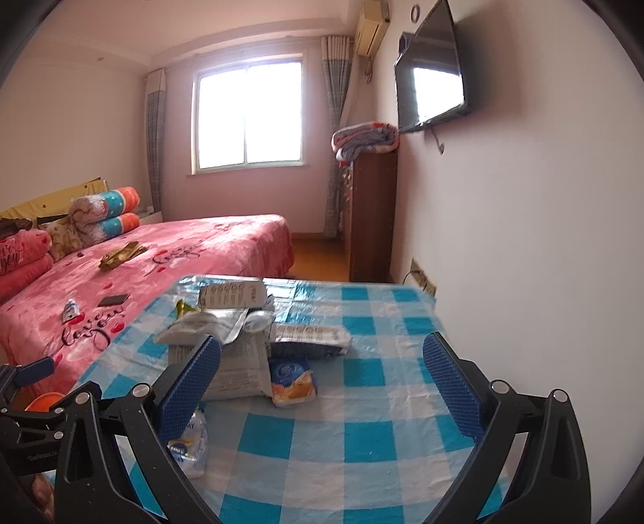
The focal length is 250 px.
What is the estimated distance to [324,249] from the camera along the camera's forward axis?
8.381 ft

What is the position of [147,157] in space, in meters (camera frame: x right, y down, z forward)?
(-2.273, -1.399, 2.358)

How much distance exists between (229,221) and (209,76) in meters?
2.263

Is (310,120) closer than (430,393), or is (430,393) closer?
(430,393)

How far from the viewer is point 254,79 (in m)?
2.254

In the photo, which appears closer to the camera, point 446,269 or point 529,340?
point 529,340

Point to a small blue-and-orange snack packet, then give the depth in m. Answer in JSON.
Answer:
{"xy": [291, 381], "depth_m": 0.288}

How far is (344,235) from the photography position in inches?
86.74

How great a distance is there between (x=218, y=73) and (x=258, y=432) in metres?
3.504

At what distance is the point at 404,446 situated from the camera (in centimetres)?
20.9

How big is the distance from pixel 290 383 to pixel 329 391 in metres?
0.051

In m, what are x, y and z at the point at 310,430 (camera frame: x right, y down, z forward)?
(-0.016, 0.184, 0.236)

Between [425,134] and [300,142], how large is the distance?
74.70 inches

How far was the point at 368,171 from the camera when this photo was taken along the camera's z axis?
5.118 ft

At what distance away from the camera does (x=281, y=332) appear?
360 millimetres

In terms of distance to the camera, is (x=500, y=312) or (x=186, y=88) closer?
(x=500, y=312)

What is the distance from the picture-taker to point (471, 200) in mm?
681

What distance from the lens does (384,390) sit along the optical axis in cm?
29.0
